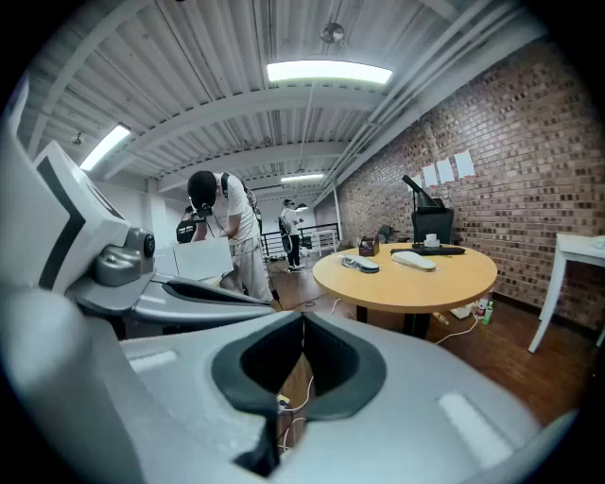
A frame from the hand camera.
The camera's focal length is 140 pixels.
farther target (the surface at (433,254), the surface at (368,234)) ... the surface at (368,234)
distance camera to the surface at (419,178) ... 1.73 meters
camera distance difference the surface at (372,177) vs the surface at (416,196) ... 1.05 meters
